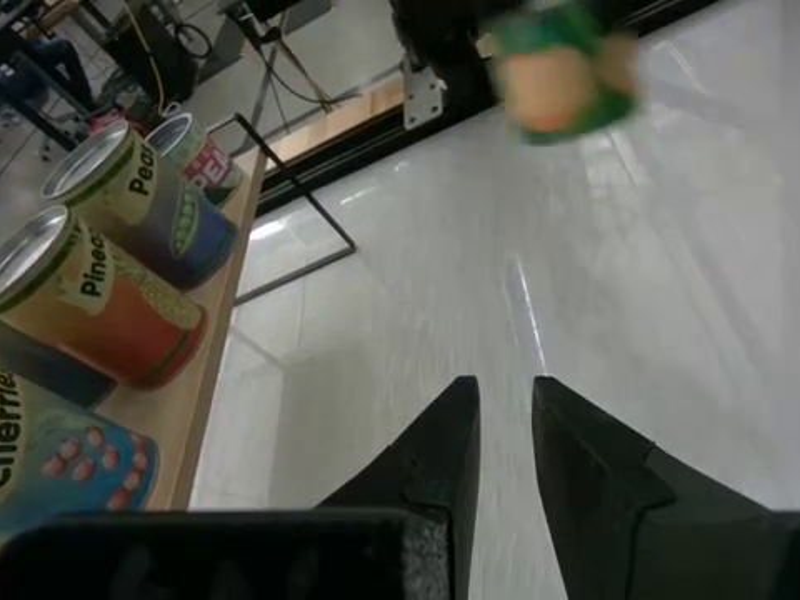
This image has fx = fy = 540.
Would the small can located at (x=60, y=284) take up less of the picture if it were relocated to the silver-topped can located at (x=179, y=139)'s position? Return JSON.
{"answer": "yes"}

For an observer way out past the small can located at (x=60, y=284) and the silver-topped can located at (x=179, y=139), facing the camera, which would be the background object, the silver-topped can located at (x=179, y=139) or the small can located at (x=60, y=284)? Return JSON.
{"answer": "the small can"}

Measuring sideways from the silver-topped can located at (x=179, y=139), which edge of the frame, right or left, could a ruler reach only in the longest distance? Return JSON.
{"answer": "right"}

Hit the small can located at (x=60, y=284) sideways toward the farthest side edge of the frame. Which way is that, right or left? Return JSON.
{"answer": "right"}

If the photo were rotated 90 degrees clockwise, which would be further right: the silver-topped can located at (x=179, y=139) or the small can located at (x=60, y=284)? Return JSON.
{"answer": "the silver-topped can"}

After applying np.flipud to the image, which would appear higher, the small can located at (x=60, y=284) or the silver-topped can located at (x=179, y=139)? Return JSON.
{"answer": "the small can"}

